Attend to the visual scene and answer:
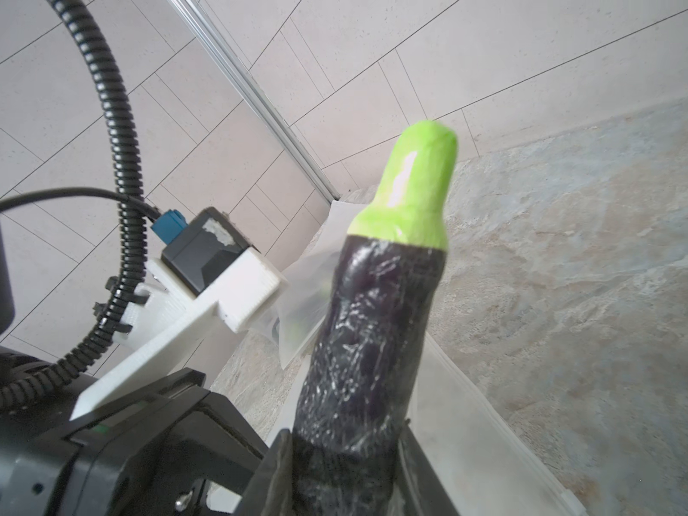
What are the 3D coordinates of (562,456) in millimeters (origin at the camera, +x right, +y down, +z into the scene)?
(152, 130, 197)

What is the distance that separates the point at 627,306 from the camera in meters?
0.230

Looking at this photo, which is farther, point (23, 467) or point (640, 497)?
point (640, 497)

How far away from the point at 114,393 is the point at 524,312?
0.314 m

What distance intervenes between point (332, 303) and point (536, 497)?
0.226 metres

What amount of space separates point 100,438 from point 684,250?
384 millimetres

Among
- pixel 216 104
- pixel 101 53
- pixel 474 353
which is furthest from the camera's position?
pixel 216 104

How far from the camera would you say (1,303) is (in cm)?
12.3

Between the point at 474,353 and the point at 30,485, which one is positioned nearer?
the point at 30,485

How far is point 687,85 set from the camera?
0.322 metres

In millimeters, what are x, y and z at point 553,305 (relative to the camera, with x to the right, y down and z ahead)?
(192, 41, 266)

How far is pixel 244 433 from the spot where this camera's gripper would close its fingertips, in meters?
0.074

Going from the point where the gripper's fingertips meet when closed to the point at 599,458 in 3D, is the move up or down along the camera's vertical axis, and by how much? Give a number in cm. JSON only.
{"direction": "down", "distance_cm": 6.7}

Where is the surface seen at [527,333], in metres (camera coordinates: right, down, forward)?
(0.169, 0.066, 0.264)

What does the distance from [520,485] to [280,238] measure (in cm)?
65.0

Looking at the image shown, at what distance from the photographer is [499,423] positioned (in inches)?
9.16

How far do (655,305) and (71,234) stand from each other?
0.788m

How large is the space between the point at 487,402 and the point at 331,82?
0.557 metres

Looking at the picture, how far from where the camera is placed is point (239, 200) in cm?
69.1

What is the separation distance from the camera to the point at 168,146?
607 millimetres

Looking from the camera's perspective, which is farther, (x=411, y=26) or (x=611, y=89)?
(x=411, y=26)

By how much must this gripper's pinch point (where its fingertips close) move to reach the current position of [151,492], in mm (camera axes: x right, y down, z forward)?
(-78, 33, 19)

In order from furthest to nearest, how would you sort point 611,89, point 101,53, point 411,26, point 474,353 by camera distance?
point 411,26 > point 611,89 > point 474,353 > point 101,53

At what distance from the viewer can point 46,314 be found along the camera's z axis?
0.495 metres

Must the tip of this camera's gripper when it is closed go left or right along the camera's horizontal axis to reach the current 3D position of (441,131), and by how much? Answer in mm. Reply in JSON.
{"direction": "right", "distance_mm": 26}

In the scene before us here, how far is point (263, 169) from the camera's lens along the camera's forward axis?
723 mm

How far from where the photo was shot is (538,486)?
0.194 m
